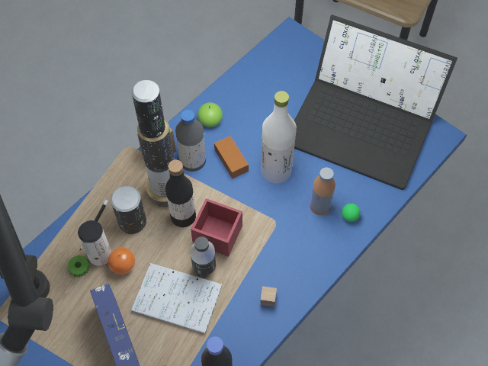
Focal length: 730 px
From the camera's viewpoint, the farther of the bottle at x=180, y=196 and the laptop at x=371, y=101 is the laptop.
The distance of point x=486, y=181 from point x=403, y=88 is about 91 centimeters.
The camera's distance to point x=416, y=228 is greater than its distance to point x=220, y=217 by 77 centimeters.
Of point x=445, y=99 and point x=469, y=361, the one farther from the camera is point x=445, y=99.
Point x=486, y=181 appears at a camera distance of 257 centimeters.
